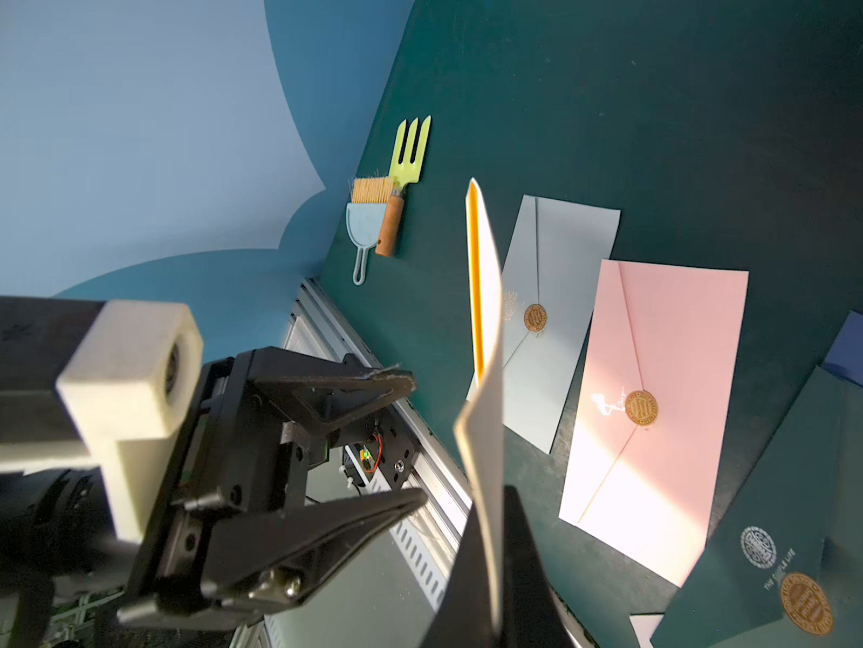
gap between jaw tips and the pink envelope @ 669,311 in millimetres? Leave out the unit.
250
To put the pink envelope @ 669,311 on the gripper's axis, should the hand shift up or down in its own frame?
down
